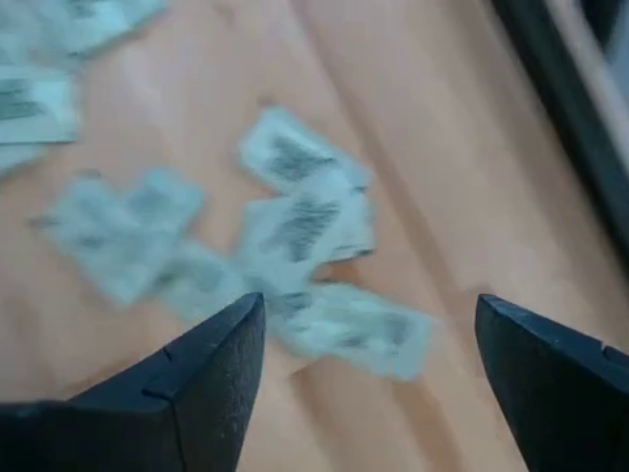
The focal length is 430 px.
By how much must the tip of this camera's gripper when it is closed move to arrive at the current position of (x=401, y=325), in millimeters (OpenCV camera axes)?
(28, 27, 108)

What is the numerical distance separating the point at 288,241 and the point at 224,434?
5.52 inches

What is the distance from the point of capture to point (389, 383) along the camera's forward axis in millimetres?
216

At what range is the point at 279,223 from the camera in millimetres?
216

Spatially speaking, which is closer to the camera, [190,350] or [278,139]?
[190,350]

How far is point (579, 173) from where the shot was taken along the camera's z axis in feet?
0.730

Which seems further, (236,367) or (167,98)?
(167,98)

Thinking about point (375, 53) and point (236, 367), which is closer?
point (236, 367)

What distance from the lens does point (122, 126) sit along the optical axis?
215mm

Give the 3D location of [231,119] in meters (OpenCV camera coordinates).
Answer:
(-0.042, -0.059, 0.218)

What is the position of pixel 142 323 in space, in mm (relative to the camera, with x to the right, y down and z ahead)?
(-84, 43, 211)

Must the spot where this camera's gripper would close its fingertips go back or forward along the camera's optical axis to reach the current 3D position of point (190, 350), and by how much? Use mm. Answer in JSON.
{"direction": "back", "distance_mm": 33}

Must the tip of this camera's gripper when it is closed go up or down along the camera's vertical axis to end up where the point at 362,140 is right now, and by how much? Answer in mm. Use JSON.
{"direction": "up", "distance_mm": 68}

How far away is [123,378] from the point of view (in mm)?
66

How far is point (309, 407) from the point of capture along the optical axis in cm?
21.3

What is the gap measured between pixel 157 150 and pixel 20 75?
7.2 centimetres

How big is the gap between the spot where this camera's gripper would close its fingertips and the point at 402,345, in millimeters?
117

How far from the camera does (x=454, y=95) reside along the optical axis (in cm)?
22.4

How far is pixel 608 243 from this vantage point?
0.223m

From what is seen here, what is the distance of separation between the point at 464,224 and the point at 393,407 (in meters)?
0.101

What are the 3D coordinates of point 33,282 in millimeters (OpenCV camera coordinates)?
(-135, 22, 210)

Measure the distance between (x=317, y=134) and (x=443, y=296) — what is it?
0.350ft

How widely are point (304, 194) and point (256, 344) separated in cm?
12.8

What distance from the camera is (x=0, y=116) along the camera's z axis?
206 millimetres

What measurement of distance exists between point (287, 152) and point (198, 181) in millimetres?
47
